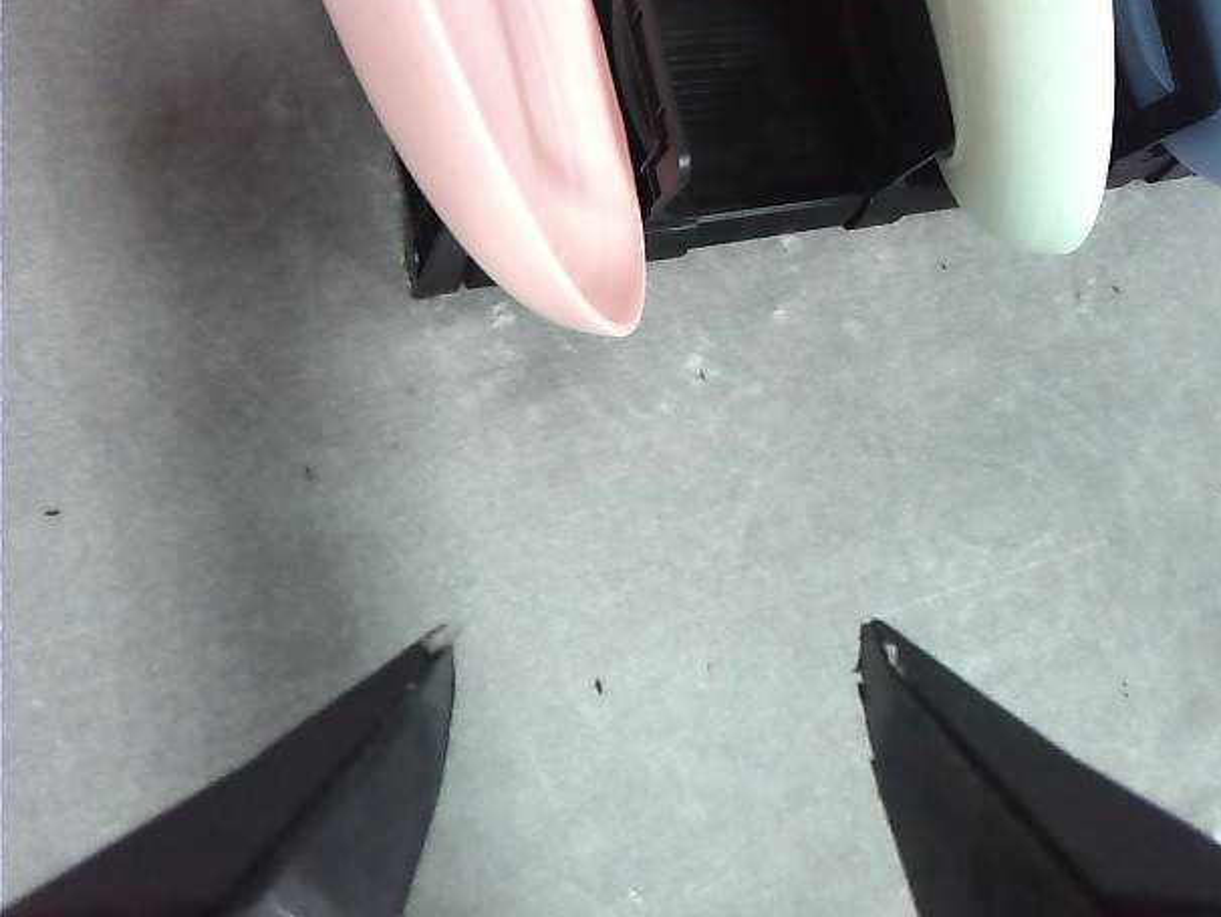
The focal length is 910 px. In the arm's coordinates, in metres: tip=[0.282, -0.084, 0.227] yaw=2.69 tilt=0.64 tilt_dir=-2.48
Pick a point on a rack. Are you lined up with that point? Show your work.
Rack: pixel (766, 91)
Where the gripper would land if lowered straight down: (478, 640)
Gap right in the picture ≈ 0.105 m
Gap up in the picture ≈ 0.217 m
Picture right, in the arm's axes = (cos(yaw), sin(yaw)) = (cos(2.69), sin(2.69)) = (-0.900, 0.436)
Picture up, in the arm's axes = (-sin(yaw), cos(yaw)) = (-0.436, -0.900)
Move = gap right * picture right + gap up * picture up = 0.105 * (-0.900, 0.436) + 0.217 * (-0.436, -0.900) = (-0.189, -0.150) m
New position = tip + move = (0.282, -0.084) + (-0.189, -0.150) = (0.093, -0.234) m
Distance to move = sqrt((-0.189)^2 + (-0.150)^2) = 0.241 m
Lined up (within 0.02 m)? 0.241 >= 0.02, so no
